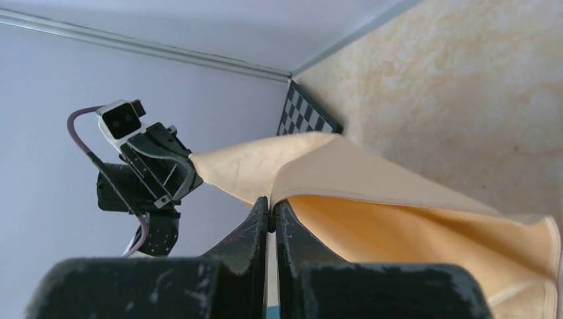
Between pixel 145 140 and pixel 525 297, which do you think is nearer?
pixel 525 297

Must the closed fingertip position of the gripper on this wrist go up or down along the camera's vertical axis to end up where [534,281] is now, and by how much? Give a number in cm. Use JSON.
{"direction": "down", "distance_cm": 7.1}

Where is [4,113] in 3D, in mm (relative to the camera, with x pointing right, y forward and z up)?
(-693, 709, 118)

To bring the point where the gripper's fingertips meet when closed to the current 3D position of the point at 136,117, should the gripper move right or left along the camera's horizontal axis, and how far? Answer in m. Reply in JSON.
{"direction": "left", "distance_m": 0.198}

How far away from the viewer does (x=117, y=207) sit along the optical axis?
0.431m

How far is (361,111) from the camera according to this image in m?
0.503

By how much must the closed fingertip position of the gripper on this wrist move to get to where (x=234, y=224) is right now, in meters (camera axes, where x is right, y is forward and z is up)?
(-0.148, 0.765, -0.179)

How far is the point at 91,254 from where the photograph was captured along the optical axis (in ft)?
2.577

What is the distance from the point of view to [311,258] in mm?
73

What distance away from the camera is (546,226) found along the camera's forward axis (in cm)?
22.1

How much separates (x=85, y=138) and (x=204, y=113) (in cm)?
32.3

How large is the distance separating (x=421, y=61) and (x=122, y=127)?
1.355 feet

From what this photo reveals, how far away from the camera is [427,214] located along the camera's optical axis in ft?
0.713

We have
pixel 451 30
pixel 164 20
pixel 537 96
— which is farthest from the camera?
pixel 164 20

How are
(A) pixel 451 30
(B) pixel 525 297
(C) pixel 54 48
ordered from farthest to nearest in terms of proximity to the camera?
(C) pixel 54 48 > (A) pixel 451 30 > (B) pixel 525 297

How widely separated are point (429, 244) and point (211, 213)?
0.757 metres

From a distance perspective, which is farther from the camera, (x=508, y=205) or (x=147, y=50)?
(x=147, y=50)

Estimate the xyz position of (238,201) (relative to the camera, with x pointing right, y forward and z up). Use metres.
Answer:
(-0.137, 0.916, -0.128)

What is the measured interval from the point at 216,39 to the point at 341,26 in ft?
1.072

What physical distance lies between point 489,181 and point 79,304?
341 mm

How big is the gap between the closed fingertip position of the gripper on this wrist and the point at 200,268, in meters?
0.117

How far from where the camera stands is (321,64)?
672 mm

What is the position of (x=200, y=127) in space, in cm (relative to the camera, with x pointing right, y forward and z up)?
(-24.5, 86.3, 10.3)

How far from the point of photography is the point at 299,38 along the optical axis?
0.648 m

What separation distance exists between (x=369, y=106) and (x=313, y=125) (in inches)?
6.52

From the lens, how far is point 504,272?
0.220 meters

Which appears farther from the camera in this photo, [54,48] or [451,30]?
[54,48]
